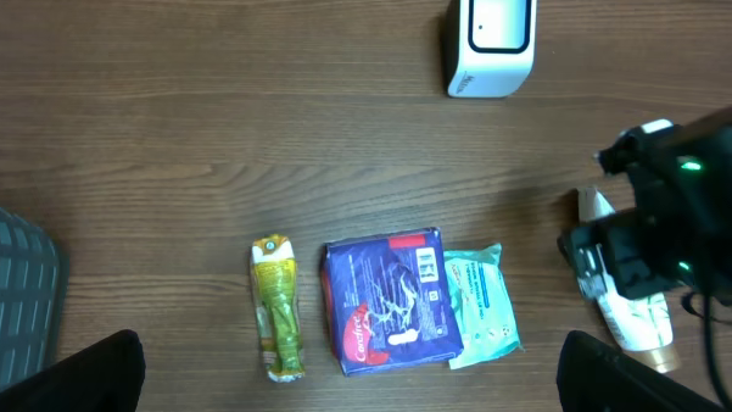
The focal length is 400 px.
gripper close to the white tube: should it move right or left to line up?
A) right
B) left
A
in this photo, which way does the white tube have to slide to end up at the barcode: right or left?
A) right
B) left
B
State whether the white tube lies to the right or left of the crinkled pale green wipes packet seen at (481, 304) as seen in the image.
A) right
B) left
A
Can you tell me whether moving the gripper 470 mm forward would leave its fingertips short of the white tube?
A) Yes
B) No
B
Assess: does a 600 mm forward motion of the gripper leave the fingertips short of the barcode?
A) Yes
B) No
B
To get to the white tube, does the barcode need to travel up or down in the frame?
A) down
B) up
A
